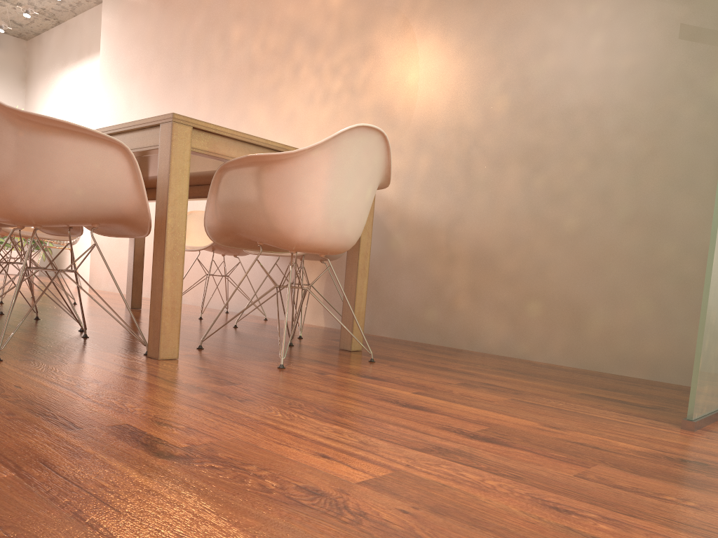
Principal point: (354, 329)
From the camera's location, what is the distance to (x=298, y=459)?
1.10 meters

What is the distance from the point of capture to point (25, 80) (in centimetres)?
917

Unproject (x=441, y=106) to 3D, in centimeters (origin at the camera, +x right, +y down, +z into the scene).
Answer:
(47, -121, 336)

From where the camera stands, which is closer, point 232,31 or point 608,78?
point 608,78

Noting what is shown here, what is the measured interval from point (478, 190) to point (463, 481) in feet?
7.92

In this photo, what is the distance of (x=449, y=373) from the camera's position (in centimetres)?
235

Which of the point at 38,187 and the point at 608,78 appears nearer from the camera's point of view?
the point at 38,187

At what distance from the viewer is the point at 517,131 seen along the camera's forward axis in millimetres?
3061

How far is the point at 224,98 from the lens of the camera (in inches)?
184

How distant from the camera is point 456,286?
330 centimetres

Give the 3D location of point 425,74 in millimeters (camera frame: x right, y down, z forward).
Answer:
(394, -1414, 3436)

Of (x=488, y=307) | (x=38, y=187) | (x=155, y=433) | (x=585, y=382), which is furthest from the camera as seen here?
(x=488, y=307)

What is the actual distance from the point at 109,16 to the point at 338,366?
17.4ft

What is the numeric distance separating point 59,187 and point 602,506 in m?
1.74

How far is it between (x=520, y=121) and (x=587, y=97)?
0.33m

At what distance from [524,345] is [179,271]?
5.70 feet

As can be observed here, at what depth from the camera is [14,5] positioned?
7.83 meters

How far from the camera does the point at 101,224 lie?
2125 mm

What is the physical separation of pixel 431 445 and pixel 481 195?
220 centimetres

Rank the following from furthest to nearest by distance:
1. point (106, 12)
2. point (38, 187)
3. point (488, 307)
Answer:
point (106, 12), point (488, 307), point (38, 187)

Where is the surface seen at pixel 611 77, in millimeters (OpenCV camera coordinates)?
(1145, -1121, 2754)

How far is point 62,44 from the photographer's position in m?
8.32

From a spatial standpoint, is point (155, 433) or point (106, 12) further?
point (106, 12)
